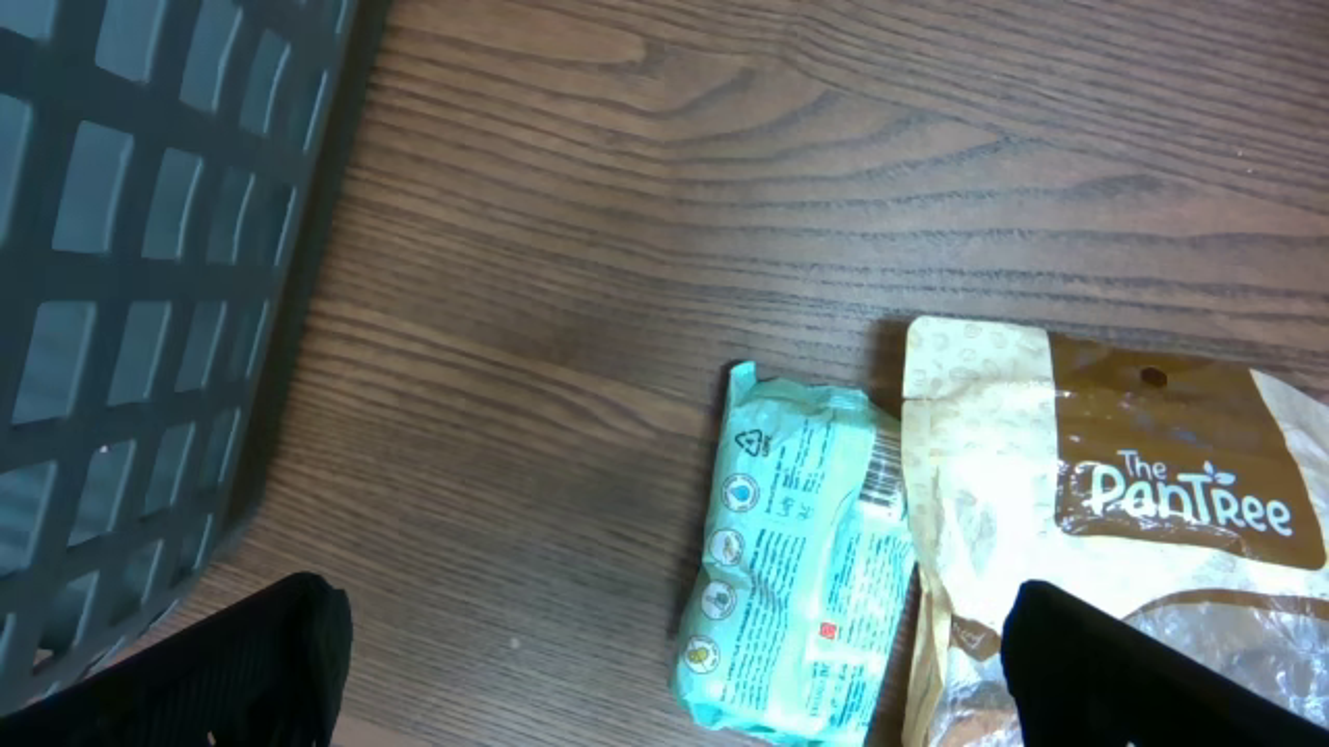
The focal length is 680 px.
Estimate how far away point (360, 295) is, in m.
0.26
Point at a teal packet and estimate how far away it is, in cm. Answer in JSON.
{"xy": [796, 604], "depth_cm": 22.6}
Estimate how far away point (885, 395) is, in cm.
24.6
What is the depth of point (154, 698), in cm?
6.4
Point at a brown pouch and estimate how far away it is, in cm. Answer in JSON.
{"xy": [1118, 467], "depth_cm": 19.7}
